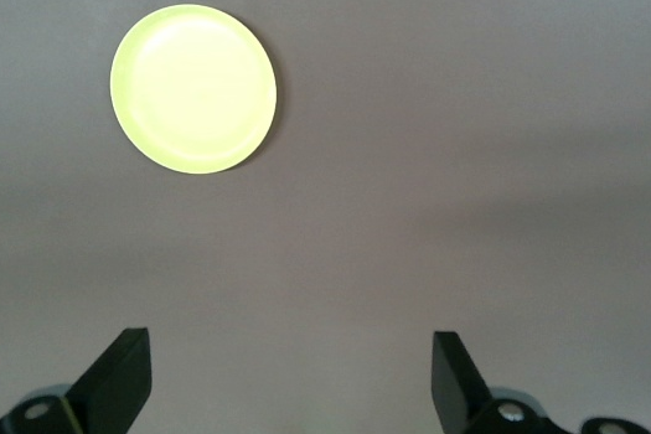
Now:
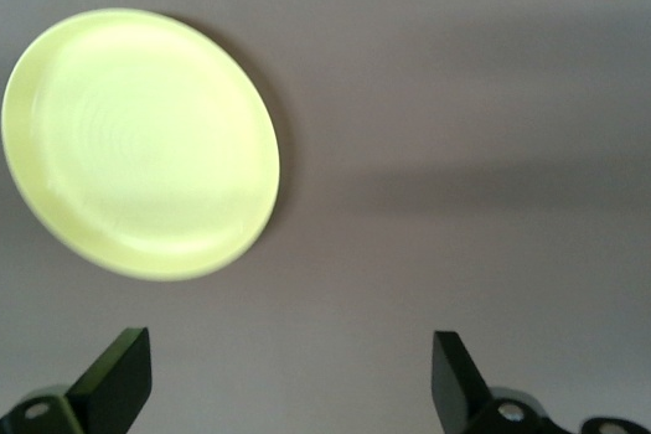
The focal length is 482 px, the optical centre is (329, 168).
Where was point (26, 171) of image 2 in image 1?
[121, 108]
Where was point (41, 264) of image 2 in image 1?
[122, 178]
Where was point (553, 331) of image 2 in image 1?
[456, 201]
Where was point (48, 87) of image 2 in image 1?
[138, 55]
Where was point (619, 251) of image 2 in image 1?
[487, 140]
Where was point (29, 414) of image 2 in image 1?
on the gripper
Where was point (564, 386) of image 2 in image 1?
[470, 242]
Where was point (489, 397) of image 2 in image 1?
on the gripper
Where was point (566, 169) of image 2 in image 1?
[446, 88]
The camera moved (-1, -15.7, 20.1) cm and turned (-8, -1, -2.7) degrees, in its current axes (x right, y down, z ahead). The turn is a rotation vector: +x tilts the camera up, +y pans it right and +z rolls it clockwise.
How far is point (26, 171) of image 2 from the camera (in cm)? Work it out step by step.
Match in image 1: (121, 108)
Lens distortion: small
With the camera's turn undone = (121, 108) rotated by (8, 1, 2.7) degrees = (130, 29)
Shift in y = 29 − 171 = -142 px
Pixels from centre = 29 − 168 = -139 px
Depth = (focal length × move down − pixels from centre × move ahead) ÷ shift = (482 × (-15.7) − (-139) × 20.1) ÷ (-142) = (-7567.4 − (-2793.9)) ÷ (-142) = -4773.5 ÷ (-142) = 33.6 cm
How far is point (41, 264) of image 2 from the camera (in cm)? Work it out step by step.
Match in image 1: (122, 178)
Lens distortion: small
With the camera's turn undone = (122, 178) rotated by (8, 1, 2.7) degrees = (132, 101)
Shift in y = 101 − 264 = -163 px
Pixels from centre = 101 − 168 = -67 px
Depth = (focal length × move down − pixels from centre × move ahead) ÷ shift = (482 × (-15.7) − (-67) × 20.1) ÷ (-163) = (-7567.4 − (-1346.7)) ÷ (-163) = -6220.7 ÷ (-163) = 38.2 cm
